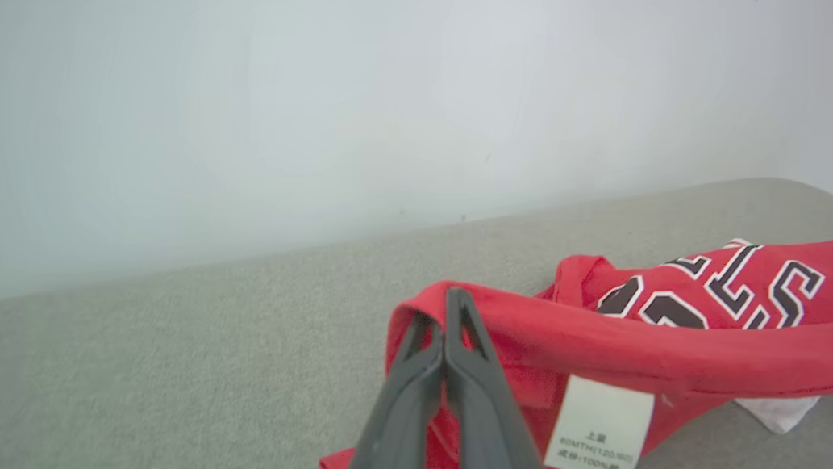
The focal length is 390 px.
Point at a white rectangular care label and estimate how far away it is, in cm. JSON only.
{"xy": [594, 449], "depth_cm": 11.8}
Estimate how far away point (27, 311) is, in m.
0.270
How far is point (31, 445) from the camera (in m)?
0.185
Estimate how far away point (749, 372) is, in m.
0.130
